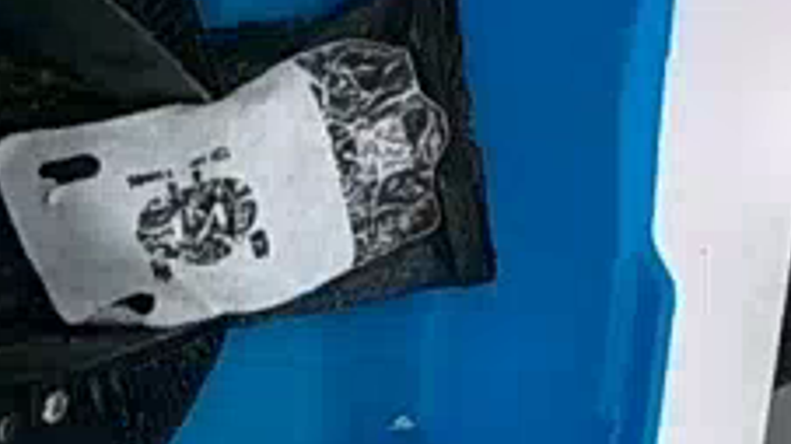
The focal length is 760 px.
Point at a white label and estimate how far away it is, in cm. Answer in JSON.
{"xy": [173, 201], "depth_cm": 16.3}
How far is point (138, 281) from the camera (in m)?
0.163
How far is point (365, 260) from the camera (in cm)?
19.3
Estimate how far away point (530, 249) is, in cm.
20.9
